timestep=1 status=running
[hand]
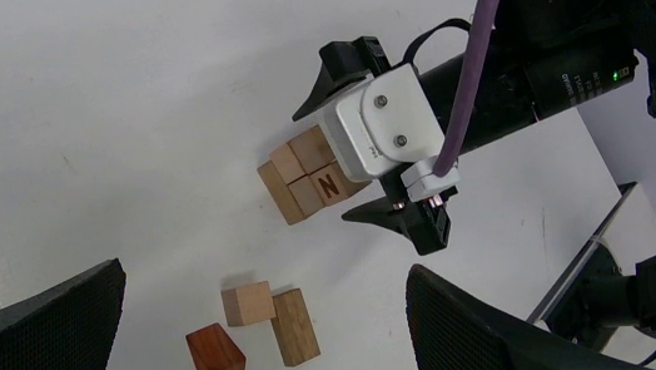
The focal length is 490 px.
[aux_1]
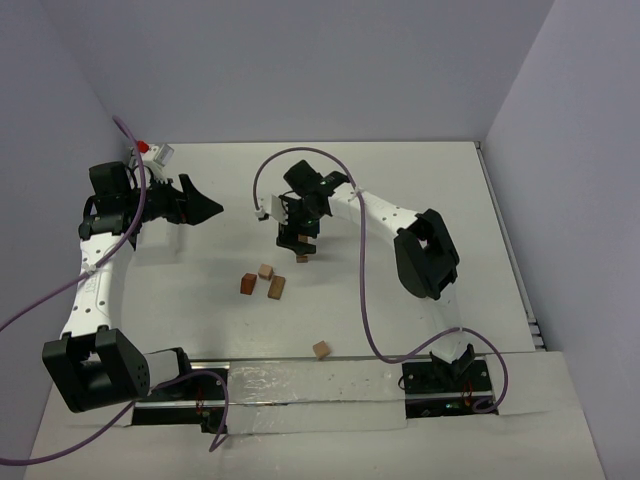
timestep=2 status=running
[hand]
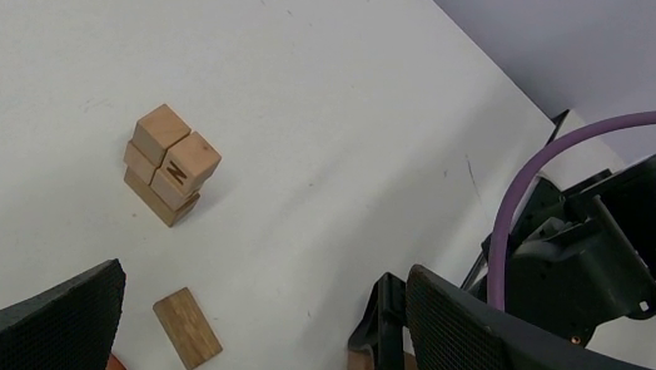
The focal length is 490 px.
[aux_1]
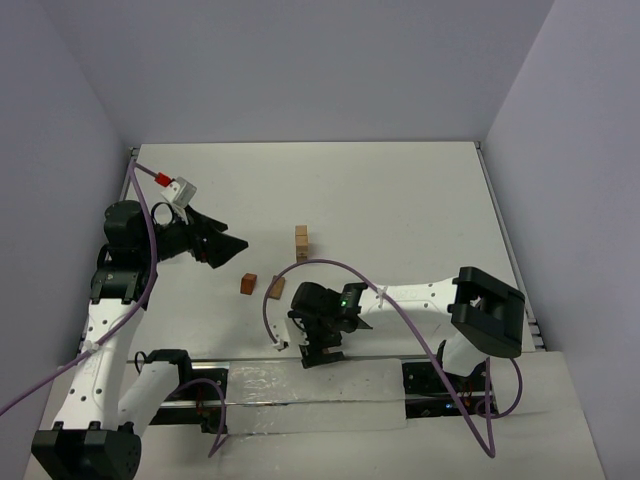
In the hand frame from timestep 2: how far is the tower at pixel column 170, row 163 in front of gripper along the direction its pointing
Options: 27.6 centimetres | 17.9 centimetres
17.9 centimetres
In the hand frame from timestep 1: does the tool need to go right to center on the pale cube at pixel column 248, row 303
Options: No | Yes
No
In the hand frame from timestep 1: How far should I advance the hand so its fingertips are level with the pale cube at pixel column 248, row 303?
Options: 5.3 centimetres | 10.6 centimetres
10.6 centimetres
